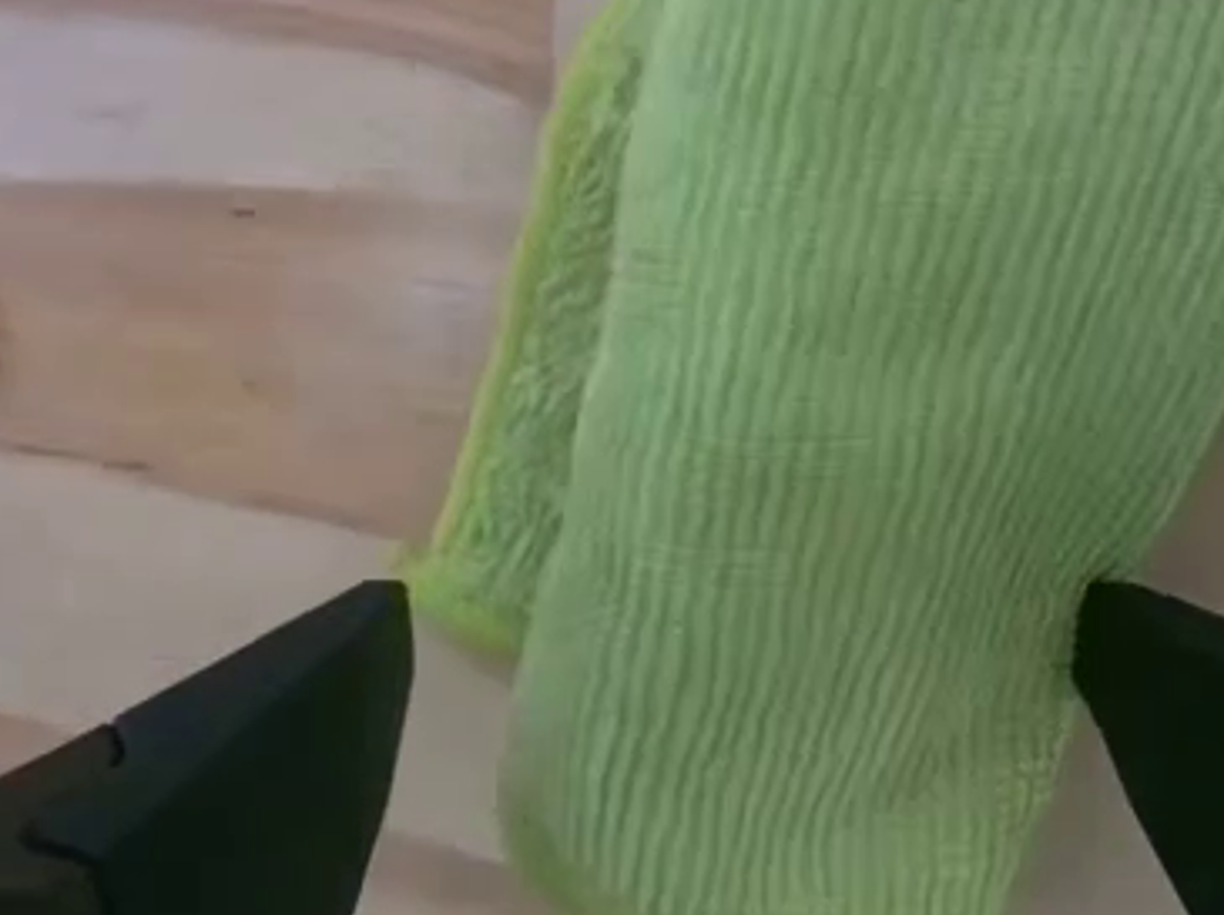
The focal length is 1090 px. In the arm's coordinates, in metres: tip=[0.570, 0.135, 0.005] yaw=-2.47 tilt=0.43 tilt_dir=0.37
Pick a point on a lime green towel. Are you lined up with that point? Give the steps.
Lime green towel: at (970, 82)
Where the gripper would land: (790, 633)
Gap right in the image ≈ 0.014 m
Gap up in the image ≈ 0.053 m
Image right, in the arm's axes = (cos(yaw), sin(yaw)) = (cos(-2.47), sin(-2.47)) = (-0.783, -0.622)
Image up, in the arm's axes = (-sin(yaw), cos(yaw)) = (0.622, -0.783)
Move = gap right × image right + gap up × image up = 0.014 × (-0.783, -0.622) + 0.053 × (0.622, -0.783) = (0.022, -0.050) m
Target = tip + move = (0.570, 0.135) + (0.022, -0.050) = (0.592, 0.085) m
Distance to move = √(0.022² + (-0.050)²) = 0.055 m
Lined up (within 0.02 m)? 0.055 ≥ 0.02, so no
